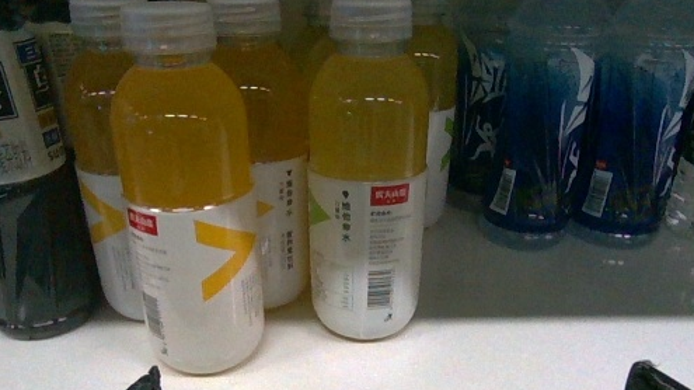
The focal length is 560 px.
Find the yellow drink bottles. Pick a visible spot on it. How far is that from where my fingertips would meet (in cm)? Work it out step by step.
Where the fingertips would meet: pixel (386, 386), depth ≈ 10.1 cm
Yellow drink bottles: pixel (182, 192), depth ≈ 25.6 cm
Ahead = object depth - fingertip depth = 25.6 - 10.1 = 15.5 cm
Right of the fingertips ≈ -8.0 cm
Down from the fingertips ≈ -5.4 cm
Straight-line distance = sqrt(ahead^2 + right^2 + down^2) = sqrt(15.5^2 + (-8.0)^2 + (-5.4)^2) = 18.3 cm
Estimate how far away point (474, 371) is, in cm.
31.4
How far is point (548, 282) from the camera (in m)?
0.40
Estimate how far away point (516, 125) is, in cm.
40.8
